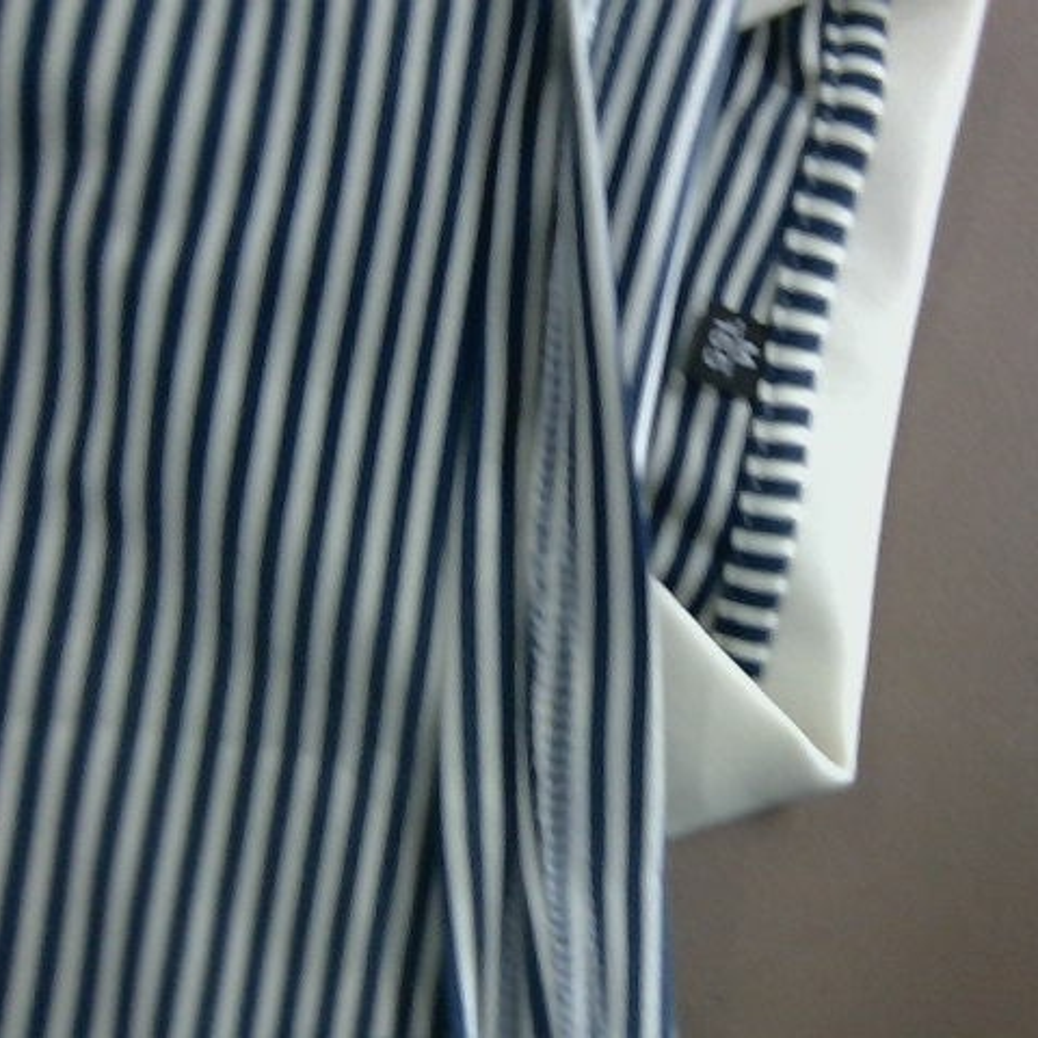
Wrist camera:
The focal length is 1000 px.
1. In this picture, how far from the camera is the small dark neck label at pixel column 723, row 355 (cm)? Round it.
18 cm
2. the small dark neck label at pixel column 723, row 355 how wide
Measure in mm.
13 mm
